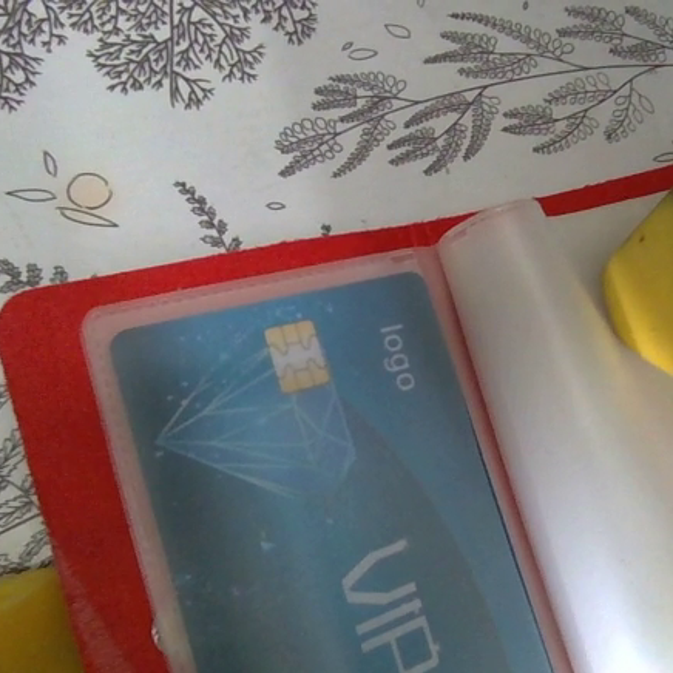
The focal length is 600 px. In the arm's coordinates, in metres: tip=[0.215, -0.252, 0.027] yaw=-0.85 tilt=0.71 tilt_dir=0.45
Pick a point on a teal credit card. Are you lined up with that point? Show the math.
Teal credit card: at (348, 582)
Going straight down, the gripper lands at: (388, 590)
Error right in the picture ≈ -0.006 m
Error up in the picture ≈ 0.002 m
Picture right, in the arm's axes = (cos(yaw), sin(yaw)) = (cos(-0.85), sin(-0.85)) = (0.660, -0.751)
Picture up, in the arm's axes = (-sin(yaw), cos(yaw)) = (0.751, 0.660)
Move = error right · picture right + error up · picture up = -0.006 · (0.660, -0.751) + 0.002 · (0.751, 0.660) = (-0.002, 0.006) m
New position = tip + move = (0.215, -0.252) + (-0.002, 0.006) = (0.213, -0.246) m
Length of the move = √((-0.002)² + 0.006²) = 0.006 m
Lined up (within 0.02 m)? 0.006 < 0.02, so yes
